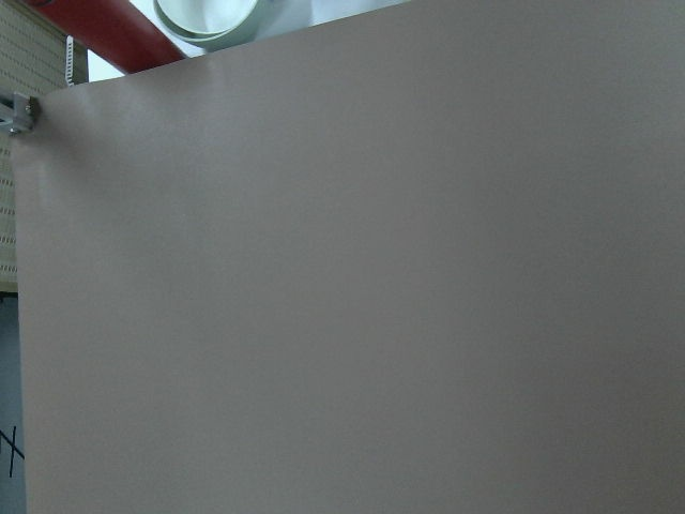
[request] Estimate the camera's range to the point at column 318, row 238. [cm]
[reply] 44.1 centimeters
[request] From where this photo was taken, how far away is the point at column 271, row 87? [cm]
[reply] 47.3 centimeters
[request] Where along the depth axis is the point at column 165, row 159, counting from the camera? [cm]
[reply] 49.9 centimeters
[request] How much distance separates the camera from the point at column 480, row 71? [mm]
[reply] 423 millimeters
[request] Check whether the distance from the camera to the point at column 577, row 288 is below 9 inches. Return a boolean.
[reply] False
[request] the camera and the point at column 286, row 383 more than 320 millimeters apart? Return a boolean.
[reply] True
